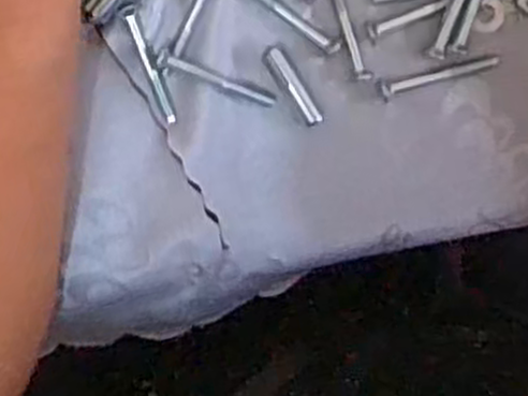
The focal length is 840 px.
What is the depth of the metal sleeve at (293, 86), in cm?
38.0
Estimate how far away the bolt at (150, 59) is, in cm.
37.6
